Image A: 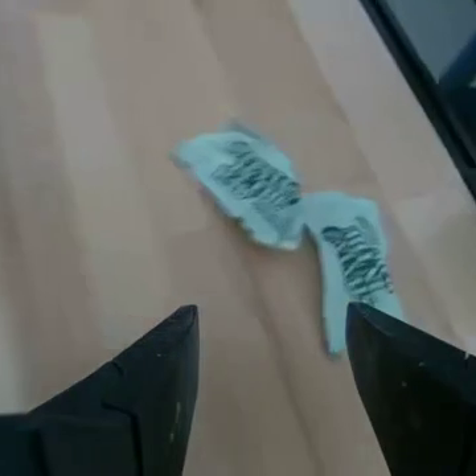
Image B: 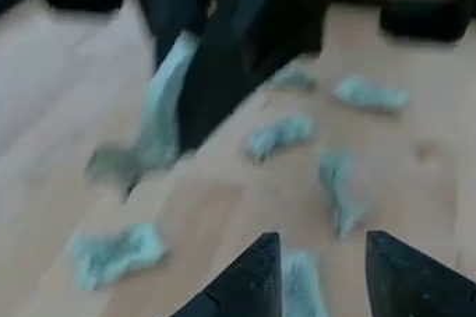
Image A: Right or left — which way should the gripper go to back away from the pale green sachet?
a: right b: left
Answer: b
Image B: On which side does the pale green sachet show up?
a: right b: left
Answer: b
